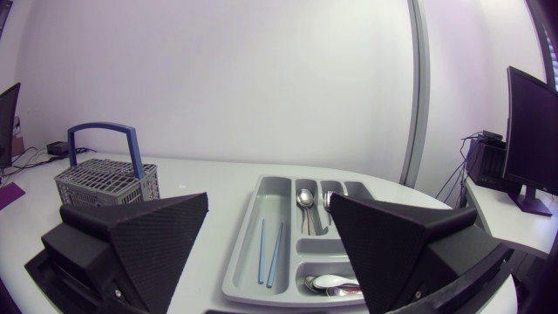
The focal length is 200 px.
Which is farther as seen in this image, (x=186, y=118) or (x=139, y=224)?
(x=186, y=118)

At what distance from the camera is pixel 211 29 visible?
689 mm

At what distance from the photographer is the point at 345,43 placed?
2.362ft

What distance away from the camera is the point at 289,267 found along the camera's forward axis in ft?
0.772

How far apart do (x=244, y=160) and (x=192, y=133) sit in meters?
0.250

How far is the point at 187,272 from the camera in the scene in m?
0.241

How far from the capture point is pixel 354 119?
79.5 cm

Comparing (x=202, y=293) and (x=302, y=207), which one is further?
(x=302, y=207)

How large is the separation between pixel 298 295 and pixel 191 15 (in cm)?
95.8

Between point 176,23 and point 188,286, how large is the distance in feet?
2.998

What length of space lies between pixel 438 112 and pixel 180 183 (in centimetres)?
124.1

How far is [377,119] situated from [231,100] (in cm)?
63.7

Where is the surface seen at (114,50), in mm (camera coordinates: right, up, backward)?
(-777, 481, -665)

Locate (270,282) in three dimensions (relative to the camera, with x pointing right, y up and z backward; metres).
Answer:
(0.000, -0.196, -0.239)

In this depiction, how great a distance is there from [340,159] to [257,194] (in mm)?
530

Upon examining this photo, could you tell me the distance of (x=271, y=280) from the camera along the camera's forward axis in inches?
9.57

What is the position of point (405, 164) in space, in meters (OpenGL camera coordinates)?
(0.509, -0.066, -0.623)

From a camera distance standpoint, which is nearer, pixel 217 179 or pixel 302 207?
pixel 302 207

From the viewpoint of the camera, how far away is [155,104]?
750 mm

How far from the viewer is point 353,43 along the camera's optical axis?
72.0 cm

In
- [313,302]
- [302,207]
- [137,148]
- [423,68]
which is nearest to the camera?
[313,302]

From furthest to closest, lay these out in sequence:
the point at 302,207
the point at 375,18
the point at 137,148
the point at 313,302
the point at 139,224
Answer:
the point at 375,18, the point at 302,207, the point at 137,148, the point at 313,302, the point at 139,224

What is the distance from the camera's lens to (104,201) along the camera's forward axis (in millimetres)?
218
